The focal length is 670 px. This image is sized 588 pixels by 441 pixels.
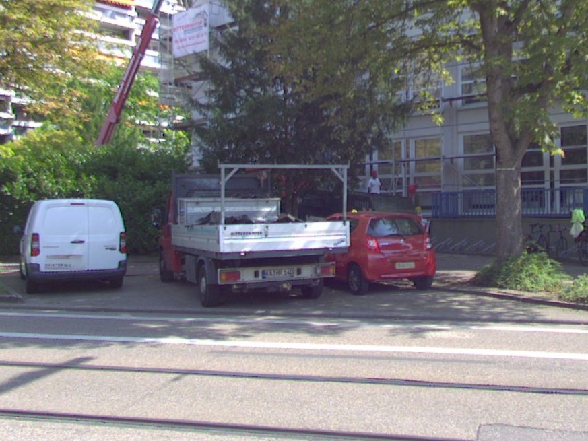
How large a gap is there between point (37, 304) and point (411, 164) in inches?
762

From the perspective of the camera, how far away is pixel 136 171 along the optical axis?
22.4 metres

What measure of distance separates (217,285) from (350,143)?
7.00 meters

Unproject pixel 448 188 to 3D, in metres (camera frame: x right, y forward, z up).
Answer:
(5.56, 23.64, 1.14)

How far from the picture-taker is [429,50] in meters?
14.1

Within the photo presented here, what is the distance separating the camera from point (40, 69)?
18.4 metres

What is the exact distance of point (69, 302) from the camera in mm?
11390

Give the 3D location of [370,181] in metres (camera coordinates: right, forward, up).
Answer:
(2.86, 24.43, 1.38)

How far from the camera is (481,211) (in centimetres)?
2317

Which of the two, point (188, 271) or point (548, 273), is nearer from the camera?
point (548, 273)

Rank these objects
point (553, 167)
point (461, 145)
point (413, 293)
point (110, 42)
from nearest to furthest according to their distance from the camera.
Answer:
point (413, 293) → point (110, 42) → point (553, 167) → point (461, 145)

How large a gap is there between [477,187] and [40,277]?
15.2 metres

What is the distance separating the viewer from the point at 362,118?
16.7 metres

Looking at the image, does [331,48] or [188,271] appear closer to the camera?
[331,48]

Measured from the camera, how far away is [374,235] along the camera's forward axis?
462 inches

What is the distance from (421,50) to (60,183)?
11627 mm

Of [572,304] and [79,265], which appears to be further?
[79,265]

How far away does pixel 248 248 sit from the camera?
10.0 meters

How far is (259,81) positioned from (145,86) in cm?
3651

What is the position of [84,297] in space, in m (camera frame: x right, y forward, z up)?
(-3.57, 12.05, -1.27)

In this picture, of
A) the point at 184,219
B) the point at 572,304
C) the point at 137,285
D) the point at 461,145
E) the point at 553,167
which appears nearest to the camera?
the point at 572,304

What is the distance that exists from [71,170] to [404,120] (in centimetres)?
1044

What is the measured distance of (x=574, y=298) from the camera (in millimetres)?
9784
